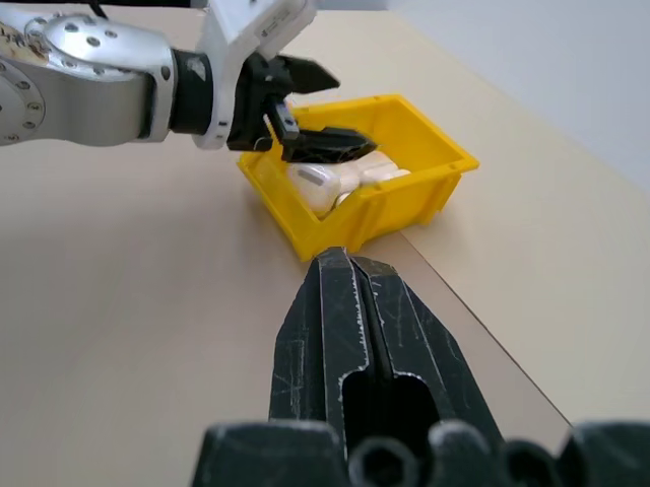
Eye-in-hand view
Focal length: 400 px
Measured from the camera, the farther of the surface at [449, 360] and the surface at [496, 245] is the surface at [496, 245].
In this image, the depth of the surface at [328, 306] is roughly 6.7 centimeters.
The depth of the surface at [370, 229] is 32.2 centimeters.
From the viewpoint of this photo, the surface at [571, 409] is 28.7 centimeters away.
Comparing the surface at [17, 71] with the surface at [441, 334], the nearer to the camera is the surface at [441, 334].
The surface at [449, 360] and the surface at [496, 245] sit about 37.0 centimeters from each other.
